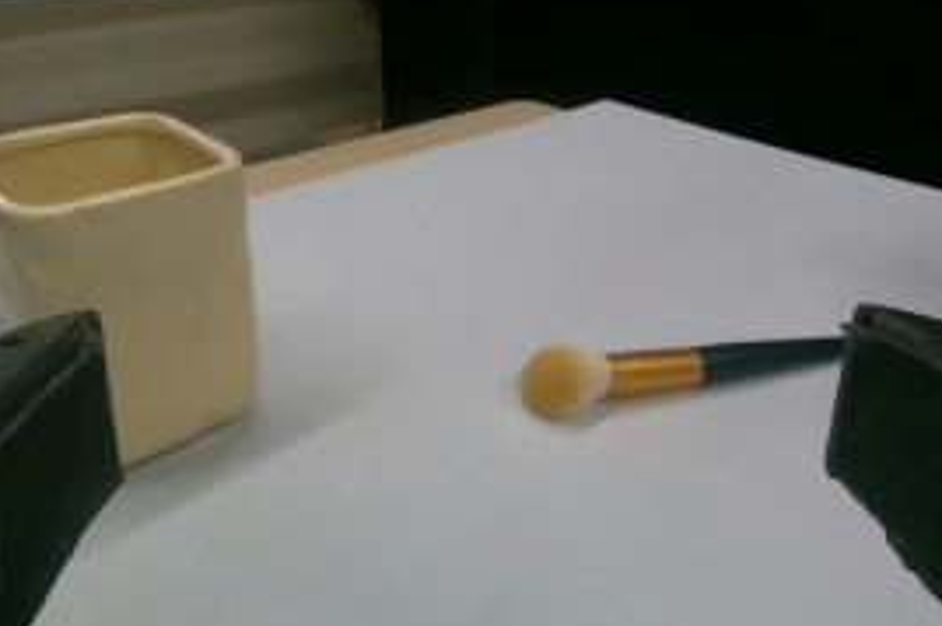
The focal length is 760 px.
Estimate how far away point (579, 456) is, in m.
0.295
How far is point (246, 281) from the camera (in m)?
0.280
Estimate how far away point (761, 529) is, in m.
0.264
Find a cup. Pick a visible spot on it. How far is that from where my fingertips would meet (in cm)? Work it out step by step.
Where the fingertips would meet: at (461, 337), depth: about 11.4 cm
Cup: at (120, 278), depth: about 24.3 cm
Ahead = object depth - fingertip depth = 24.3 - 11.4 = 12.9 cm
Right of the fingertips: about -9.8 cm
Down from the fingertips: about -1.0 cm
Total distance = sqrt(ahead^2 + right^2 + down^2) = sqrt(12.9^2 + (-9.8)^2 + (-1.0)^2) = 16.2 cm
